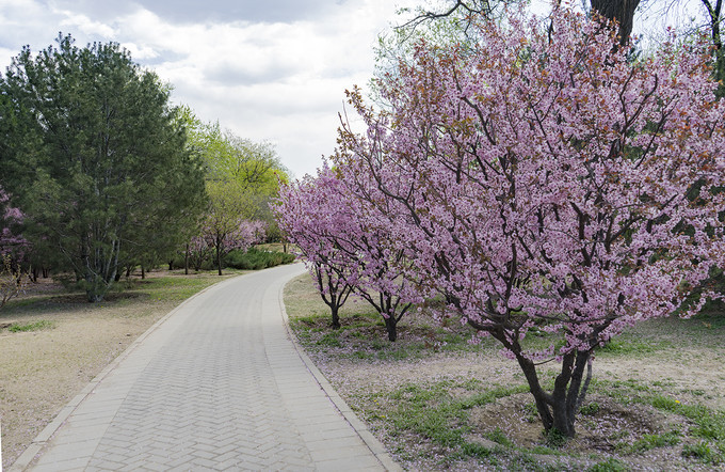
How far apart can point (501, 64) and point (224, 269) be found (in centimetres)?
3112

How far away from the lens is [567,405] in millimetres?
5020

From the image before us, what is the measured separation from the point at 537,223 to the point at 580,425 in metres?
2.49

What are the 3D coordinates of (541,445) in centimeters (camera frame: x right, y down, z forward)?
(180, 211, 472)

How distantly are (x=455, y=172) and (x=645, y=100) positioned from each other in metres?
1.75

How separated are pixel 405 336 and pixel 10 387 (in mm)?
7209

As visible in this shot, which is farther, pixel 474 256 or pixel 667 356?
pixel 667 356

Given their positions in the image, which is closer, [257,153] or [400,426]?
[400,426]

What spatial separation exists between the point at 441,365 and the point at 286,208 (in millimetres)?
5527

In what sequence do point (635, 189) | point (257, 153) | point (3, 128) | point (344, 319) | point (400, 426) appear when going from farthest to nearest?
point (257, 153) > point (3, 128) > point (344, 319) > point (400, 426) > point (635, 189)

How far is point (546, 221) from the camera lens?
4.58 metres

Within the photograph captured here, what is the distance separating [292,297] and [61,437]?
13.4 meters

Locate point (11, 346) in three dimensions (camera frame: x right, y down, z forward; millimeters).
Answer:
(-7543, 2369, 10062)

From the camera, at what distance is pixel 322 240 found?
33.3ft

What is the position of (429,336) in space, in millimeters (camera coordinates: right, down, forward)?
(744, 1125, 5234)

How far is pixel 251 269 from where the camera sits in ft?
112

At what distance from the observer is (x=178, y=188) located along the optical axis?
60.3 feet

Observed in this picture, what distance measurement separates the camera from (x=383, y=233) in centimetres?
752

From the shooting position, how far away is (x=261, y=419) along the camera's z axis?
5559mm

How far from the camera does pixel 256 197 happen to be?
38469 millimetres

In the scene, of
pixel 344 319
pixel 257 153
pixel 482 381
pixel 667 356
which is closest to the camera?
pixel 482 381

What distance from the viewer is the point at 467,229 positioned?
433 cm

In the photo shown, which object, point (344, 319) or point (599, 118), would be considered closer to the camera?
point (599, 118)
